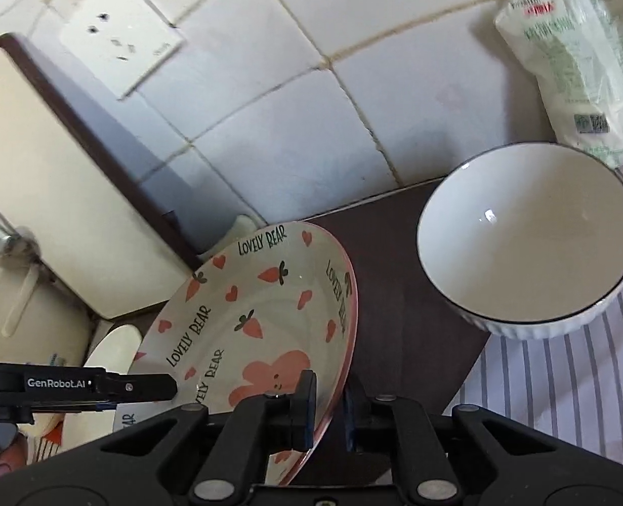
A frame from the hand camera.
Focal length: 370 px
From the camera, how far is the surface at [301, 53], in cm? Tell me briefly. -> Roughly 24.4 centimeters.
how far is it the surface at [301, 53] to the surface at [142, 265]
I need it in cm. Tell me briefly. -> roughly 27.2 centimeters
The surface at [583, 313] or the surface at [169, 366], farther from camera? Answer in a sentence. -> My answer is the surface at [169, 366].
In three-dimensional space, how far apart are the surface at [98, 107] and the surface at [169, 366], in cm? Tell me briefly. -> Around 24.7 centimeters.
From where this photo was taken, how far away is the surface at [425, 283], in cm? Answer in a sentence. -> That's 24.1 centimeters.
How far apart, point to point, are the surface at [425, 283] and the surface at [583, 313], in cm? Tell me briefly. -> Estimated: 12.6 centimeters.
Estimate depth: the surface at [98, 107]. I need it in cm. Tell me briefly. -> 29.3 centimeters or so.
